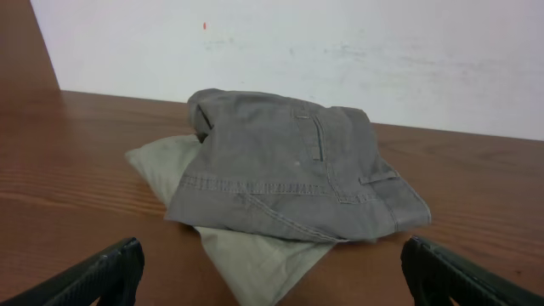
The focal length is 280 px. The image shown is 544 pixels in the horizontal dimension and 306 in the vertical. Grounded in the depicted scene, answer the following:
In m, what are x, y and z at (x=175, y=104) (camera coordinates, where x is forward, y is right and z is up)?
(0.611, -0.219, 0.108)

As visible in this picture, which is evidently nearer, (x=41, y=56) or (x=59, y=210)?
(x=59, y=210)

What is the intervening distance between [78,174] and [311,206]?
1.095 feet

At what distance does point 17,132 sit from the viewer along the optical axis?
0.47 metres

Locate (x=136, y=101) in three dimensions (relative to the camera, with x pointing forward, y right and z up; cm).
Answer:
(60.9, -30.5, 11.5)

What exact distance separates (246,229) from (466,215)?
12.17 inches

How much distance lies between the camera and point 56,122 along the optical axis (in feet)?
1.66

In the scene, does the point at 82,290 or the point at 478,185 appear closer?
the point at 82,290

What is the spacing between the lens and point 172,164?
0.32 meters

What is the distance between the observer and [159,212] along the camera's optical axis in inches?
13.11

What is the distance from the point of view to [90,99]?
60.4 cm

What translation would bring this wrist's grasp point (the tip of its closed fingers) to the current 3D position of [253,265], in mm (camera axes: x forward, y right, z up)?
(148, -17, -65)

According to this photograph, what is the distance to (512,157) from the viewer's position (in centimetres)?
52.3

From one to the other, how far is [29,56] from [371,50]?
69.1 centimetres

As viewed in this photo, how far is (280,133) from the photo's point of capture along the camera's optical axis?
11.76 inches

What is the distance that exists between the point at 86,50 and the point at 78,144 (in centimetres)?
25.5

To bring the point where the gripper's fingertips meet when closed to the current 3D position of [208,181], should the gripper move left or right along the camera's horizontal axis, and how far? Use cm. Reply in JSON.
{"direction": "left", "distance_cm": 5.8}

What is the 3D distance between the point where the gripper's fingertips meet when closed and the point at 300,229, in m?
0.17

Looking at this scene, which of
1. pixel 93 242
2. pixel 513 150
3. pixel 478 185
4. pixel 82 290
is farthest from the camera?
pixel 513 150

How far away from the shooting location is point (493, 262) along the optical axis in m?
0.31

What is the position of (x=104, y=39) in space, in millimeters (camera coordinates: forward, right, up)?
(566, -350, 236)

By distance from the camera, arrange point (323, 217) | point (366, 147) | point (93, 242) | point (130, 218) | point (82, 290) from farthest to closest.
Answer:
point (366, 147) > point (130, 218) > point (93, 242) > point (323, 217) > point (82, 290)

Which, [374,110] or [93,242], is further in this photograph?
[374,110]

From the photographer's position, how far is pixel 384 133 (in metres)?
0.56

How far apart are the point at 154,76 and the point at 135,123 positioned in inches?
5.21

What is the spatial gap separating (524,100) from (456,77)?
153 mm

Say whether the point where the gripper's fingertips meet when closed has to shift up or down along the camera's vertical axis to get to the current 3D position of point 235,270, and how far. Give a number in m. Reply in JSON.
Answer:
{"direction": "down", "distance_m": 0.069}
